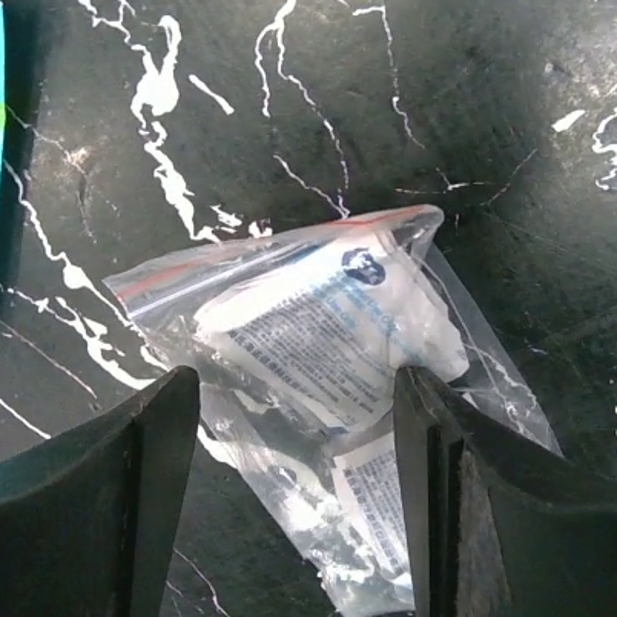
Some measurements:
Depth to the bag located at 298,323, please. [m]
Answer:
0.138
